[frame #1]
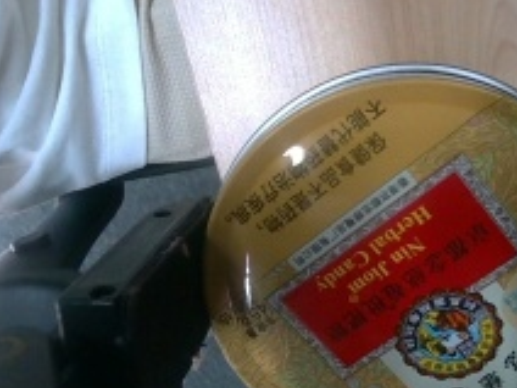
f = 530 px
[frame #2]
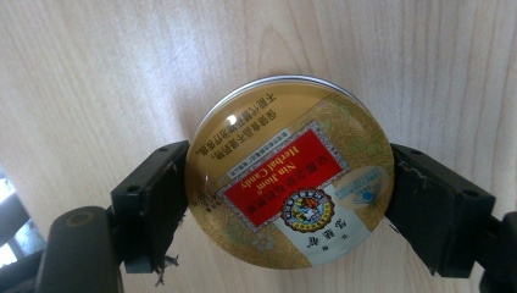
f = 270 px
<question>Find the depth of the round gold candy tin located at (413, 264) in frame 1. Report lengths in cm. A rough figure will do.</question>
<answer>8 cm</answer>
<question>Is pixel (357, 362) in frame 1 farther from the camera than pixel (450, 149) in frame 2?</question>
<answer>no</answer>
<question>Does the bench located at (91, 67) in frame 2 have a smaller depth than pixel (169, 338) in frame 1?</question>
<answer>no</answer>
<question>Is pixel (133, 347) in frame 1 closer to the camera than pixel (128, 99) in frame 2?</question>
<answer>yes</answer>
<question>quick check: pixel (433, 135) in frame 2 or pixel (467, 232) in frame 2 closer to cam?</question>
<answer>pixel (467, 232) in frame 2</answer>
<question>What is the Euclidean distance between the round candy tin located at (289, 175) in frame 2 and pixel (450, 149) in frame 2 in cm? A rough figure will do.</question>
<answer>8 cm</answer>
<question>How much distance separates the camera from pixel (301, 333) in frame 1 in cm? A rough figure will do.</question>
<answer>9 cm</answer>
